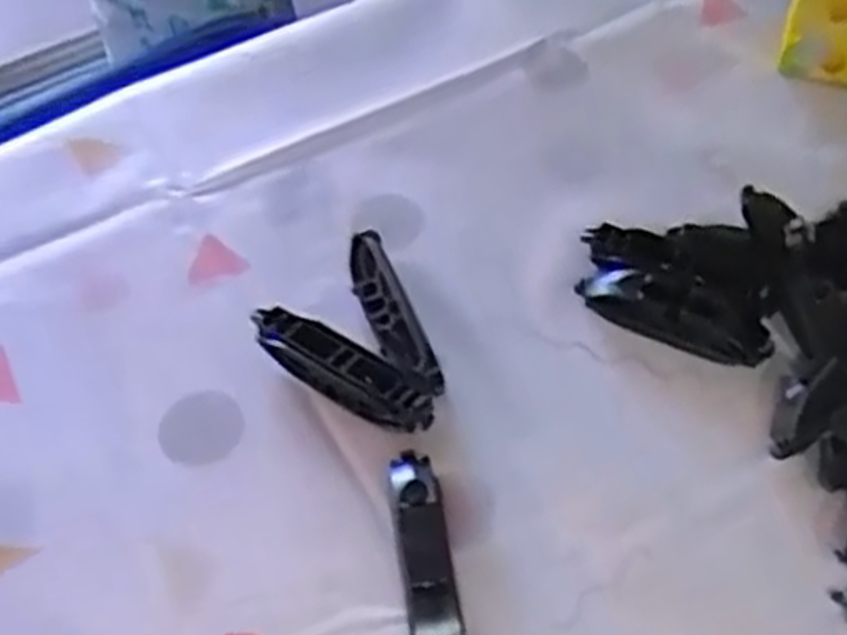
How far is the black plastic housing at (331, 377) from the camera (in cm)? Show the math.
Edges: (251, 316), (431, 423)
Real span ≈ 8.2 cm
Apparent span = sqrt((431 - 251)^2 + (423 - 316)^2) = 209 px
Focal length ≈ 1040 px
Depth = focal length * real span / apparent span = 1040 * 8.2 / 209 = 40.8 cm
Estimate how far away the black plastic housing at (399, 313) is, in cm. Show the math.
Edges: (356, 233), (434, 396)
Real span ≈ 7.3 cm
Apparent span = sqrt((434 - 356)^2 + (396 - 233)^2) = 181 px
Depth = focal length * real span / apparent span = 1040 * 7.3 / 181 = 41.9 cm
